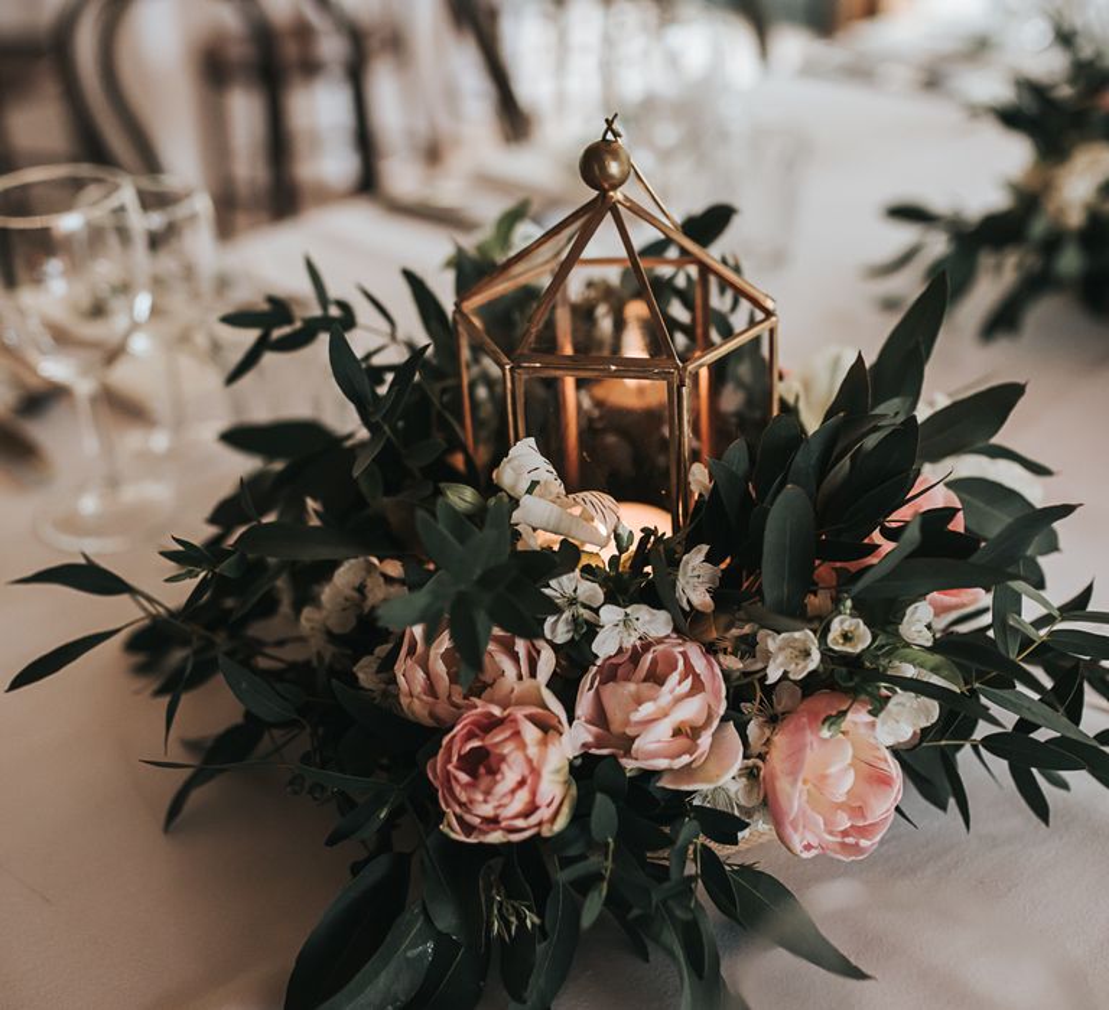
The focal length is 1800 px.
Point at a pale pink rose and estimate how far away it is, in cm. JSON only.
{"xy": [659, 713], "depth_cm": 69.7}
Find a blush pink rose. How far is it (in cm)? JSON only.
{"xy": [831, 781], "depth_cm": 71.5}
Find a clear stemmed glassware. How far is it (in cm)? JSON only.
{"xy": [179, 305], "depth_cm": 116.7}
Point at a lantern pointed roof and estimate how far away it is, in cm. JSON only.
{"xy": [576, 247], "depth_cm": 73.6}
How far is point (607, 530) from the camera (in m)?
0.725
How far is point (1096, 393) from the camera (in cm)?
120.4
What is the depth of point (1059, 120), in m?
1.290
